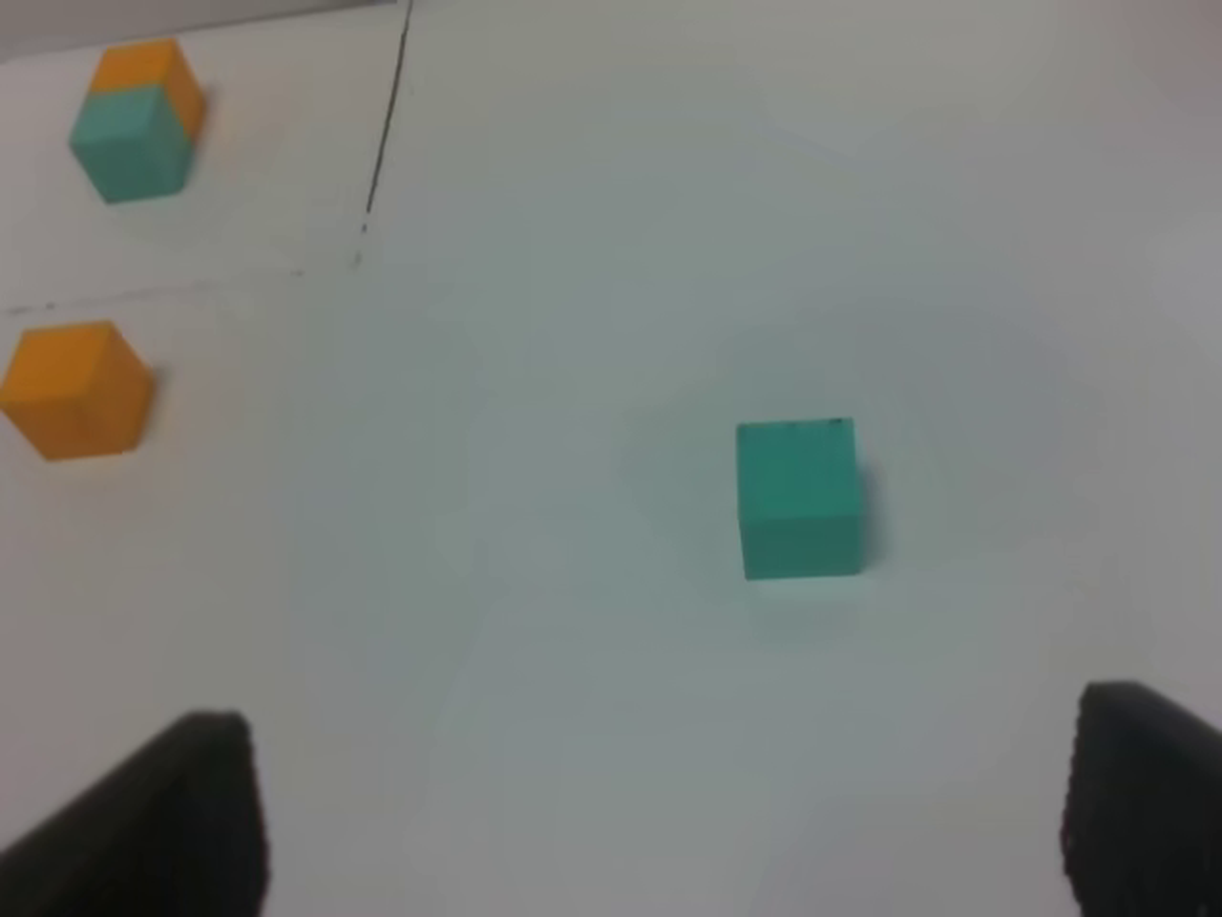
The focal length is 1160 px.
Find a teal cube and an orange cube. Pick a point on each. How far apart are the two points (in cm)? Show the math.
Teal cube: at (797, 497), depth ≈ 38.2 cm
Orange cube: at (75, 388), depth ≈ 45.9 cm
Offset across the image ≈ 27.4 cm
Depth offset = 45.9 - 38.2 = 7.7 cm
Total distance = √(offset across the image² + depth offset²) = √(27.4² + 7.7²) = 28.5 cm
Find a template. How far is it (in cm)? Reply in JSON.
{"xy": [249, 230], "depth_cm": 56.6}
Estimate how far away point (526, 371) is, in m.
0.483
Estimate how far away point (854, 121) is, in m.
0.555
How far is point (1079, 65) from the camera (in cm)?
55.7
